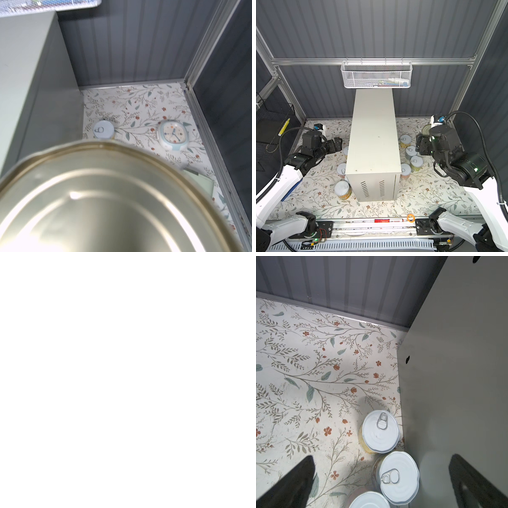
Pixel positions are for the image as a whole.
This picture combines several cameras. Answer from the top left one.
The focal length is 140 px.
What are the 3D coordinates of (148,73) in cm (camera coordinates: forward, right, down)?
(69.3, 9.9, -23.6)

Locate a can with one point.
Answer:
[93, 207]

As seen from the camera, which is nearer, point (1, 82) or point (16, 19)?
point (1, 82)

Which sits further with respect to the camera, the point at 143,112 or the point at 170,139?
the point at 143,112

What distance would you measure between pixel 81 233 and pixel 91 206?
0.020 meters

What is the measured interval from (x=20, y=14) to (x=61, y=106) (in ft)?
0.794

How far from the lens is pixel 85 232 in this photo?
0.395 feet

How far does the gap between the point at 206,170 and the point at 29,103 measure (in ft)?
1.754

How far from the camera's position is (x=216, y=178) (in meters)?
0.516

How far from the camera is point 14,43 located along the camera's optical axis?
0.247 metres

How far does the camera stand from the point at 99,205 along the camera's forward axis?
8.0 centimetres

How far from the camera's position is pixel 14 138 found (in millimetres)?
155

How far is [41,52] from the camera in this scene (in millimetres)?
236

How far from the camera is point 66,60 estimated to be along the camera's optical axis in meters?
0.399

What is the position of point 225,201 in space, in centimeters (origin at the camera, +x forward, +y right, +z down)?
(46.8, 27.7, 20.4)

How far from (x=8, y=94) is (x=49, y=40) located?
0.513ft

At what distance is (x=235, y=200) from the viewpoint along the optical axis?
520 millimetres

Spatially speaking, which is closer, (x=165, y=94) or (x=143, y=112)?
(x=143, y=112)
